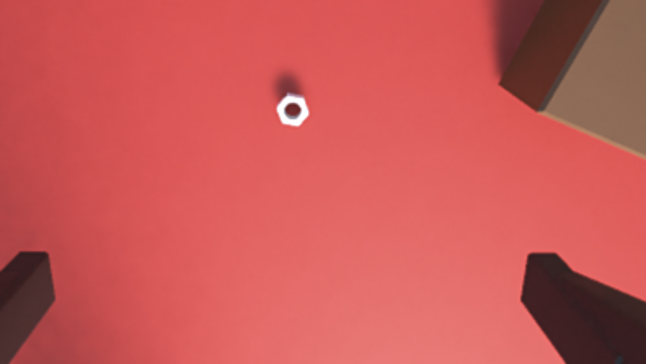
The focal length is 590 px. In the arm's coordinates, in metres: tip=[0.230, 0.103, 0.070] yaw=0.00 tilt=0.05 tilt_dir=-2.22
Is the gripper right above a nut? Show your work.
Nut: pixel (292, 118)
Where the gripper would land: (298, 128)
Error right in the image ≈ -0.002 m
Error up in the image ≈ 0.004 m
Image right, in the arm's axes = (cos(yaw), sin(yaw)) = (cos(0.00), sin(0.00)) = (1.000, 0.000)
Image up, in the arm's axes = (-sin(yaw), cos(yaw)) = (0.000, 1.000)
Move = error right × image right + error up × image up = -0.002 × (1.000, 0.000) + 0.004 × (0.000, 1.000) = (-0.002, 0.004) m
Target = tip + move = (0.230, 0.103) + (-0.002, 0.004) = (0.228, 0.107) m
Distance to move = √((-0.002)² + 0.004²) = 0.004 m
Lined up (within 0.02 m)? 0.004 < 0.02, so yes
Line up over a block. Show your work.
Block: pixel (617, 61)
Where the gripper would land: (298, 128)
Error right in the image ≈ 0.088 m
Error up in the image ≈ 0.031 m
Image right, in the arm's axes = (cos(yaw), sin(yaw)) = (cos(0.00), sin(0.00)) = (1.000, 0.000)
Image up, in the arm's axes = (-sin(yaw), cos(yaw)) = (0.000, 1.000)
Move = error right × image right + error up × image up = 0.088 × (1.000, 0.000) + 0.031 × (0.000, 1.000) = (0.088, 0.031) m
Target = tip + move = (0.230, 0.103) + (0.088, 0.031) = (0.318, 0.134) m
Distance to move = √(0.088² + 0.031²) = 0.093 m
Lined up already (within 0.02 m)? 0.093 ≥ 0.02, so no
